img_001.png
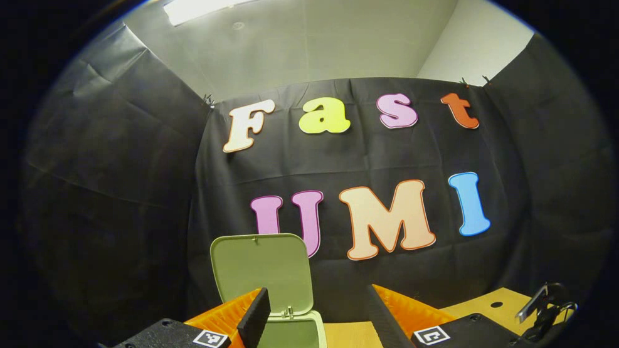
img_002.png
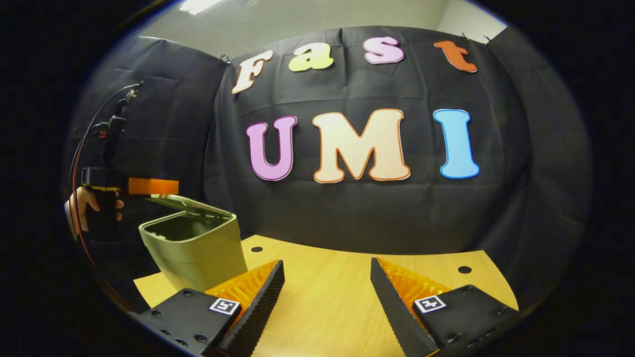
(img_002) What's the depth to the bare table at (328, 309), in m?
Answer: approx. 0.353 meters
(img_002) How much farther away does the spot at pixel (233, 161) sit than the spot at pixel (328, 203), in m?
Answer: approx. 0.187 meters
